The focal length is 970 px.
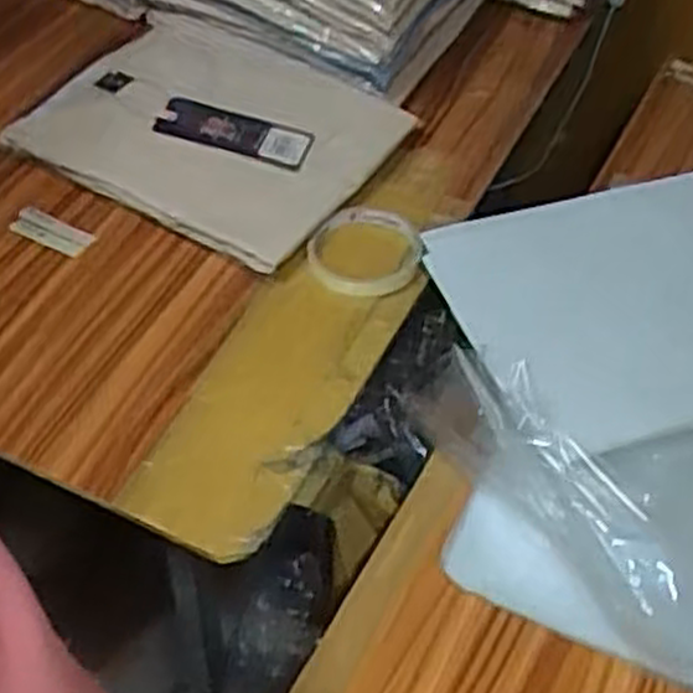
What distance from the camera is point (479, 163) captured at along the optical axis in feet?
2.639

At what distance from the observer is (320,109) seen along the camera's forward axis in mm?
828

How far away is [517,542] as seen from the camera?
0.603 meters

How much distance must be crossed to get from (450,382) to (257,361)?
13.1 cm

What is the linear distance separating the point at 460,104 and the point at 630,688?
1.808 feet

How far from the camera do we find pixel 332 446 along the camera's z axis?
0.621 m

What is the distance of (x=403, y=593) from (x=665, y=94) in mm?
584

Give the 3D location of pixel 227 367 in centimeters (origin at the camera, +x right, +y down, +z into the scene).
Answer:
(-8.1, 1.5, 65.8)

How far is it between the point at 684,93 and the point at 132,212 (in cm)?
51.9

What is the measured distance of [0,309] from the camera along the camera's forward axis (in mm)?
680

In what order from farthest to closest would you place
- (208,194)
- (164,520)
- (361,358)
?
(208,194), (361,358), (164,520)

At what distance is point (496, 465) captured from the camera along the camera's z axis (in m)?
0.585

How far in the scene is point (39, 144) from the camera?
77.6 centimetres

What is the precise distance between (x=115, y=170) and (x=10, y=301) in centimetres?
13.6

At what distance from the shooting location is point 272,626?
0.737m

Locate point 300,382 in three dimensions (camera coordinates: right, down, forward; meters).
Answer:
(-0.031, 0.024, 0.649)

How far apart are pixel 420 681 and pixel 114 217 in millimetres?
419

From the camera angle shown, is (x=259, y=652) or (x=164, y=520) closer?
(x=164, y=520)

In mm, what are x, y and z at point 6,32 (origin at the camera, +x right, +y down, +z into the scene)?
(-338, -310, 999)

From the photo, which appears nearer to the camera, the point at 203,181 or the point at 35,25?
the point at 203,181

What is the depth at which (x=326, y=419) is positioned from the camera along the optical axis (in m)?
0.633

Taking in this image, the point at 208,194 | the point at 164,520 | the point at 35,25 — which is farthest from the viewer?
the point at 35,25

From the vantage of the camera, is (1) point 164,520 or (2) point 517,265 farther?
(2) point 517,265
